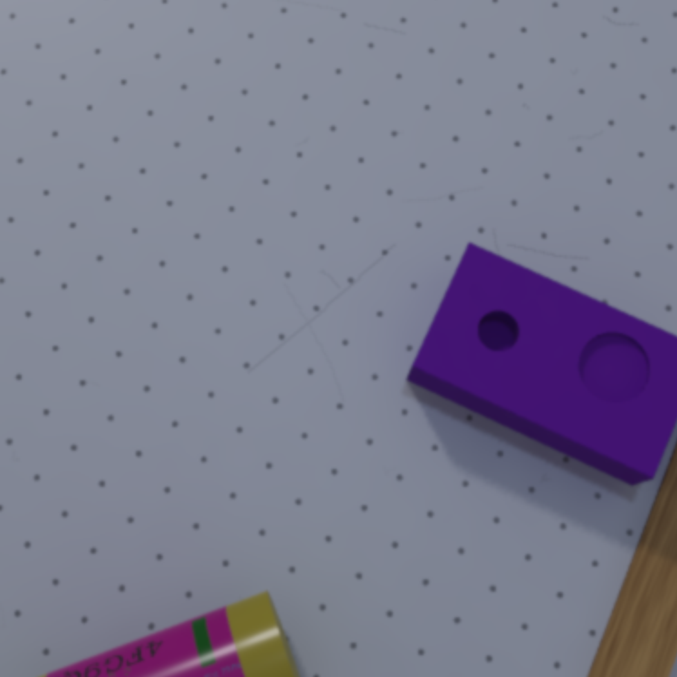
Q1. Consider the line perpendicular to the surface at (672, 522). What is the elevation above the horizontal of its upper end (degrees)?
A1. 90 deg

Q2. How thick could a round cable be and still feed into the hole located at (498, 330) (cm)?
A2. 1.5 centimetres

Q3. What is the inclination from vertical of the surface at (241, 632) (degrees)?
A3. 53 deg

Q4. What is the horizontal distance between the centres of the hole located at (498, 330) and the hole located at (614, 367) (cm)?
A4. 4.3 centimetres

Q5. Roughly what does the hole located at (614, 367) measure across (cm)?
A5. 2.5 centimetres

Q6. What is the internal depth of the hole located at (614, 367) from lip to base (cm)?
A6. 0.4 centimetres

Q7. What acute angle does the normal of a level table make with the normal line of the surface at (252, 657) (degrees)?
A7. 13 deg

